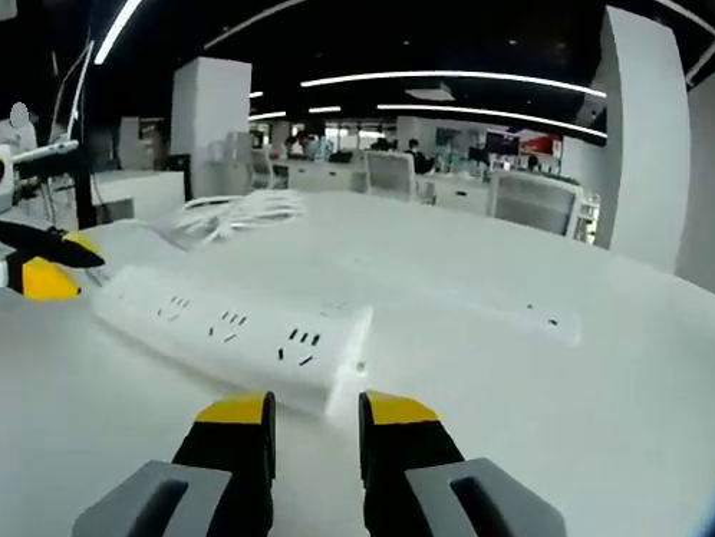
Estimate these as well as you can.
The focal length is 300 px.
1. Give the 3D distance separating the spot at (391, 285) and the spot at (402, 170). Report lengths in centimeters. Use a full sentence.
The spot at (402, 170) lies at a distance from the spot at (391, 285) of about 203.6 cm.
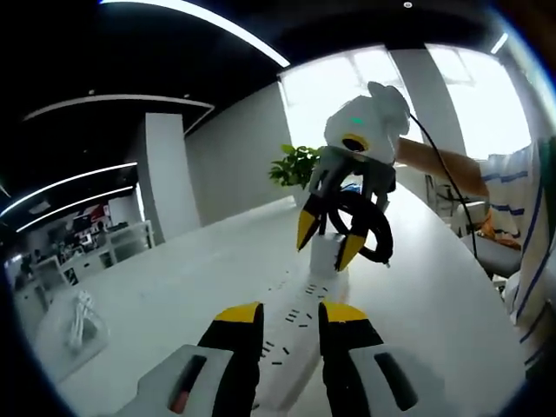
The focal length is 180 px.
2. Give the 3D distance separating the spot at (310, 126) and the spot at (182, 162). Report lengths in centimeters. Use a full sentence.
The spot at (182, 162) lies at a distance from the spot at (310, 126) of about 229.8 cm.
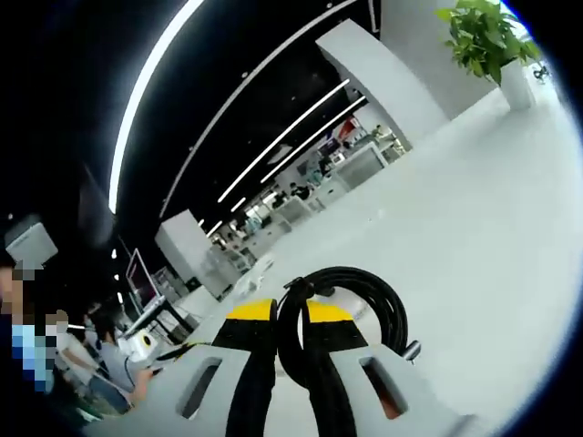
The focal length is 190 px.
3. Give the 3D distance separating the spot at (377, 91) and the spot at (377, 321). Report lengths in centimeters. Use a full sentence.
The spot at (377, 321) lies at a distance from the spot at (377, 91) of about 314.4 cm.
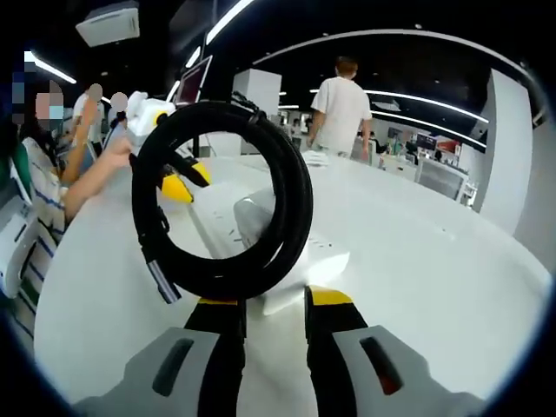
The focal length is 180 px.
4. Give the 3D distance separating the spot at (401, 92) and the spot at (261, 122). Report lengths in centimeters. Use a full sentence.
The spot at (261, 122) lies at a distance from the spot at (401, 92) of about 494.2 cm.
